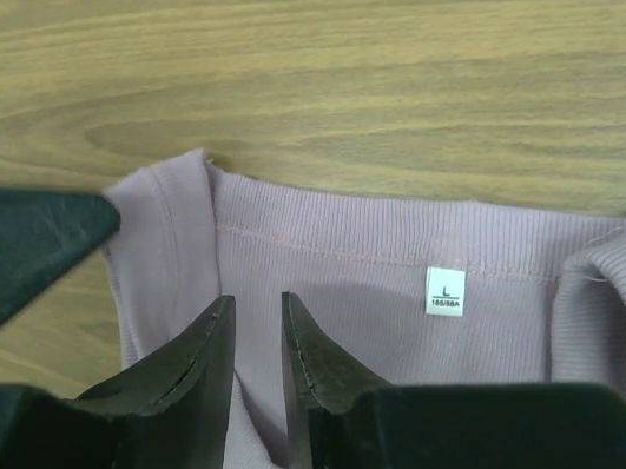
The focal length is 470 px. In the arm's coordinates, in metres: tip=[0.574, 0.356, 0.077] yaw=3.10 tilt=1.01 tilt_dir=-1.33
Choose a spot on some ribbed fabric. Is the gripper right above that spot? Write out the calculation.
Ribbed fabric: pixel (558, 283)
Spot straight below the gripper: (296, 300)
Error right in the picture ≈ 0.088 m
Error up in the picture ≈ 0.006 m
Picture right, in the arm's axes = (cos(yaw), sin(yaw)) = (cos(3.10), sin(3.10)) = (-0.999, 0.042)
Picture up, in the arm's axes = (-sin(yaw), cos(yaw)) = (-0.042, -0.999)
Move = error right × picture right + error up × picture up = 0.088 × (-0.999, 0.042) + 0.006 × (-0.042, -0.999) = (-0.088, -0.002) m
Goal = tip + move = (0.574, 0.356) + (-0.088, -0.002) = (0.486, 0.354) m
Length of the move = √((-0.088)² + (-0.002)²) = 0.088 m
Lined up (within 0.02 m)? 0.088 ≥ 0.02, so no
